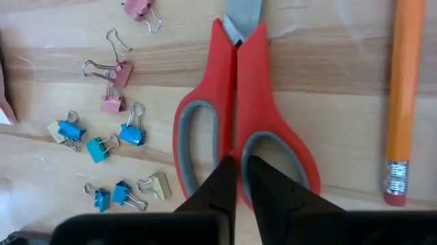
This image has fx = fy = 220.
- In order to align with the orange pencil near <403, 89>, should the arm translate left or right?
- Going by the photo, right.
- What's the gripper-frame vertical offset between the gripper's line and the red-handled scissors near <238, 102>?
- Shift 0.034 m up to line up.
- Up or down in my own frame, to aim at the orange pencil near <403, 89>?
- Head up to aim at the orange pencil near <403, 89>.
